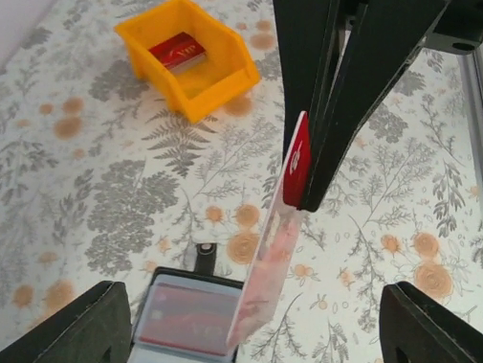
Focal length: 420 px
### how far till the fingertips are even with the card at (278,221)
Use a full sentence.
Ignoring sideways offset, the card at (278,221) is ahead of the fingertips along the gripper's axis by 42 millimeters.

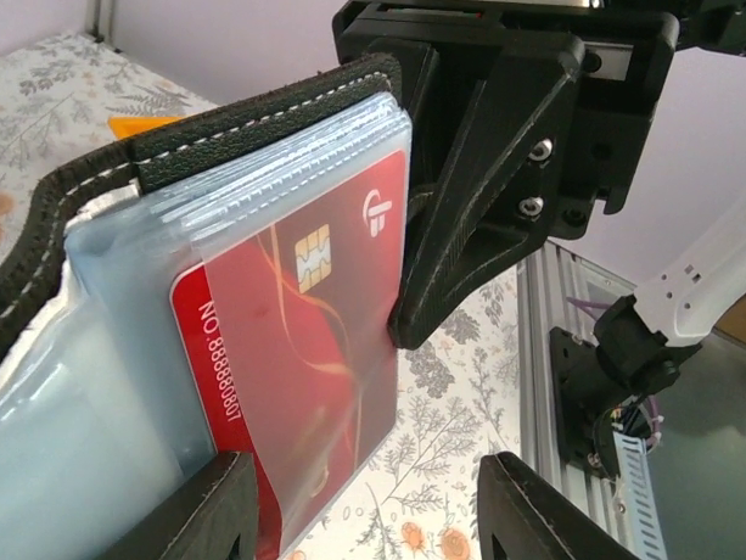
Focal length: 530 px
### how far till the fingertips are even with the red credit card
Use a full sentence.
Ignoring sideways offset, the red credit card is ahead of the fingertips along the gripper's axis by 9 millimeters.

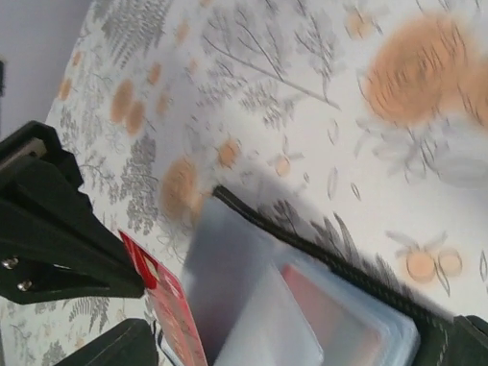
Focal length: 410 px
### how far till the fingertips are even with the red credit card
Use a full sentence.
Ignoring sideways offset, the red credit card is ahead of the fingertips along the gripper's axis by 80 millimeters.

